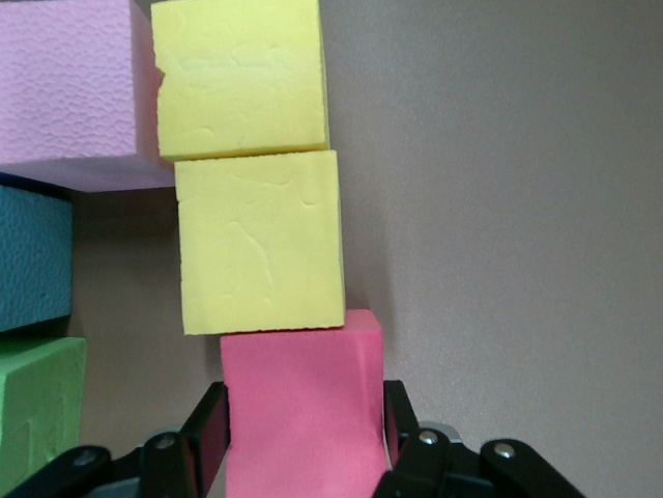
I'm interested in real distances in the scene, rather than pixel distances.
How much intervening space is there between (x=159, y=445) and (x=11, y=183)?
0.134 m

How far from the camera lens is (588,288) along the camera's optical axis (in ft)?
0.660

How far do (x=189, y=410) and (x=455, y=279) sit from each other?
15.1 centimetres

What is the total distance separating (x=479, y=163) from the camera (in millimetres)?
204

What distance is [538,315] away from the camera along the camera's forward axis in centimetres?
20.1

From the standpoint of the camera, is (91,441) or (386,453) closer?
(386,453)

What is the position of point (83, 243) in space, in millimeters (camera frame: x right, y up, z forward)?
(-130, 4, 206)

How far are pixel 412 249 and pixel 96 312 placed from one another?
0.166 m

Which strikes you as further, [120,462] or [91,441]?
[91,441]

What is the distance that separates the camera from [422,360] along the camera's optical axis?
20.1cm

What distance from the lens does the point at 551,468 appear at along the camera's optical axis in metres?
0.098

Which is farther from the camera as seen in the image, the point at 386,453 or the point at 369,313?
the point at 369,313

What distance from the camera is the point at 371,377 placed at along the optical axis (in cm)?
14.7

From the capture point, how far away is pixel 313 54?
0.147 m

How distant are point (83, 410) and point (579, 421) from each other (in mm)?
252

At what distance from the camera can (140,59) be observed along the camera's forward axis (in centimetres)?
14.9

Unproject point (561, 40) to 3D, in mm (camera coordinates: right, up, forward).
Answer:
(118, 108, 206)
